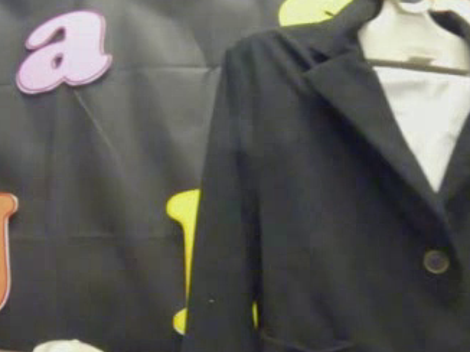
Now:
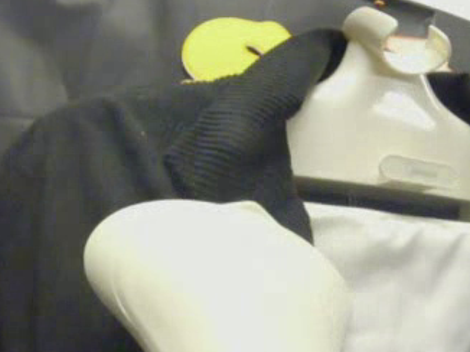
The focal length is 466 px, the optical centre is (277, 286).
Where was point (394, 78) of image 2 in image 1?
[409, 15]
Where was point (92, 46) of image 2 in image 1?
[212, 17]
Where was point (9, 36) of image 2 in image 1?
[146, 12]
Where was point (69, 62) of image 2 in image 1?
[197, 28]
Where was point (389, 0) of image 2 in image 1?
out of view
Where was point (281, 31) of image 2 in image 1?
out of view
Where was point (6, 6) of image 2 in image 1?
out of view
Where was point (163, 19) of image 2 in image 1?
out of view
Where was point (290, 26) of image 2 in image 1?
out of view
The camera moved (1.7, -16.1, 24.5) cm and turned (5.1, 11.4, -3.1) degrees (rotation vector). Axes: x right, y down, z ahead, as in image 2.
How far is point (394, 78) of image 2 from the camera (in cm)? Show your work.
Same point in image 1: (409, 15)
Lens distortion: too large to triangulate
Estimated depth ≈ 23.8 cm
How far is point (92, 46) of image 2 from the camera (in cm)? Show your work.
Same point in image 1: (212, 17)
Lens distortion: too large to triangulate
Estimated depth ≈ 55.6 cm
